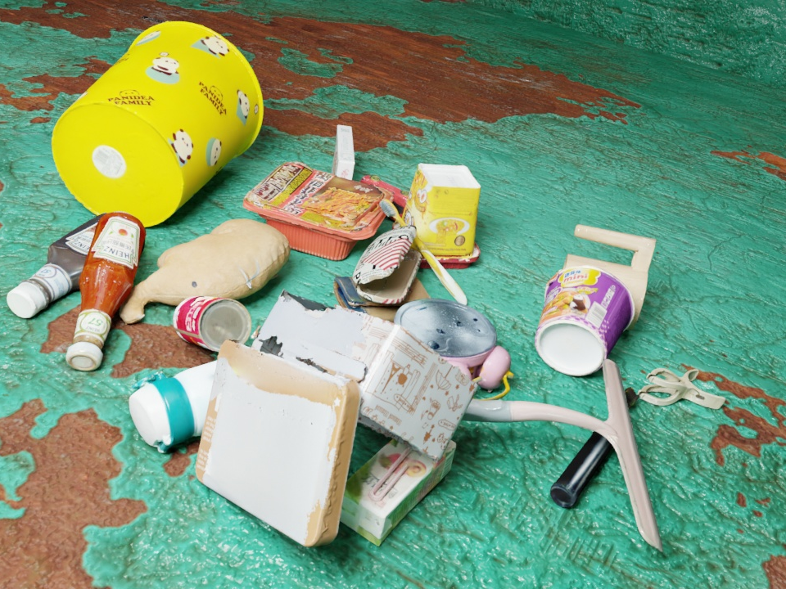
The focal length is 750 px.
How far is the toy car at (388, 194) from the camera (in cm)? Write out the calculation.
Edge pixels: (362, 177), (404, 213)
Real size across the view ≈ 8.7 cm
Size in the image = √((404 - 362)² + (213 - 177)²) = 55 px
Depth = focal length × real size / size in the image = 750 × 8.7 / 55 = 118.6 cm
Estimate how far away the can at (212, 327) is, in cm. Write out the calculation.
Edge pixels: (173, 323), (251, 323)
Real size across the view ≈ 8.2 cm
Size in the image = 251 - 173 = 78 px
Depth = focal length × real size / size in the image = 750 × 8.2 / 78 = 78.8 cm
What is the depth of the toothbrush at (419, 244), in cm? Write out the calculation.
Edge pixels: (382, 200), (466, 304)
Real size across the view ≈ 18.1 cm
Size in the image = √((466 - 382)² + (304 - 200)²) = 134 px
Depth = focal length × real size / size in the image = 750 × 18.1 / 134 = 101.3 cm
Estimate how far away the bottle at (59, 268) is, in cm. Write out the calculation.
Edge pixels: (100, 217), (14, 313)
Real size across the view ≈ 15.5 cm
Size in the image = √((100 - 14)² + (313 - 217)²) = 129 px
Depth = focal length × real size / size in the image = 750 × 15.5 / 129 = 90.1 cm
